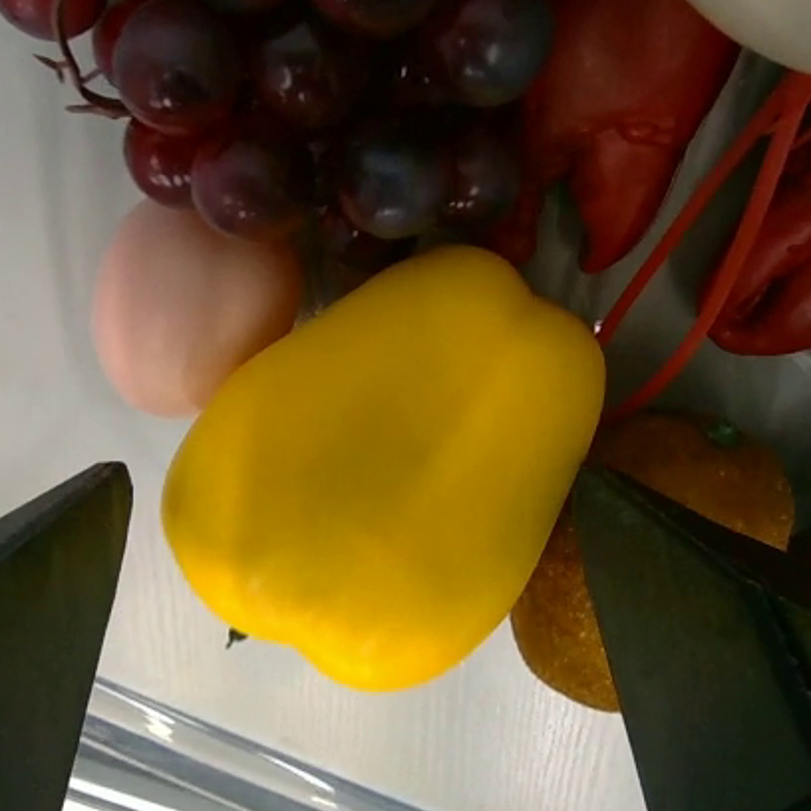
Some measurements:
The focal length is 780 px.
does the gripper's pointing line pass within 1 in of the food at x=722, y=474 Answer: No.
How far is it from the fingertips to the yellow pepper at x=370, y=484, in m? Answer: 0.014 m.
